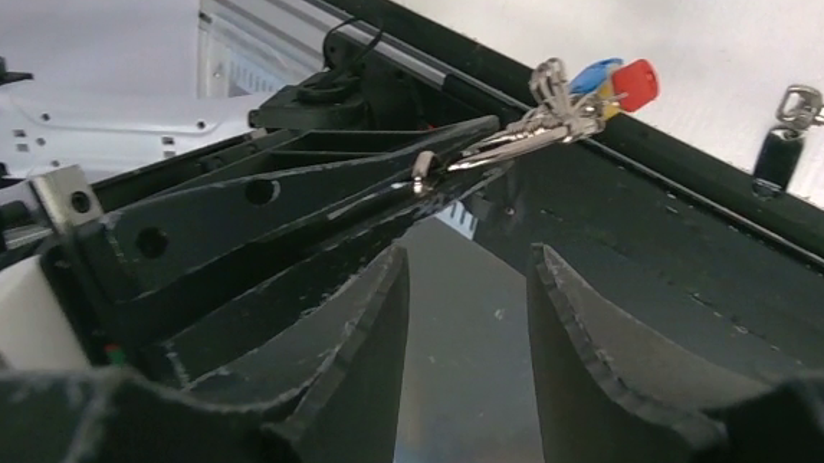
Operator: What is the depth gap between the gripper fingertips and the small silver key at column 804, row 112, along the approach direction only?
Robot: 7.0 inches
Operator: so is the small silver key at column 804, row 112 left of the tool tip or what
Robot: no
